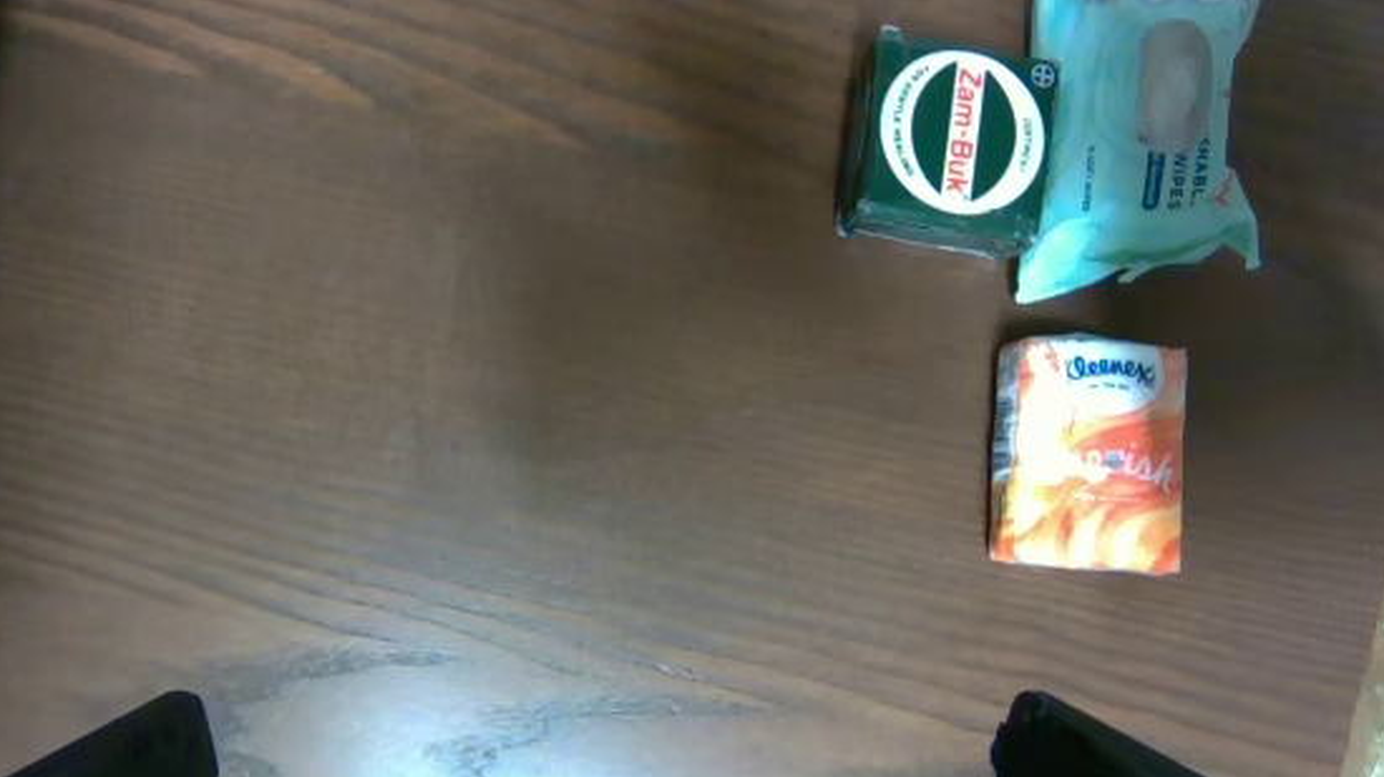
If you guide a person sharing the camera's view toward the teal packet @ (1148, 207) by clock directions, with 12 straight ahead, is it closer to 9 o'clock or 3 o'clock?
3 o'clock.
If this photo were flipped vertically, which side would the green tin @ (947, 152) be on, right or left?
Right.
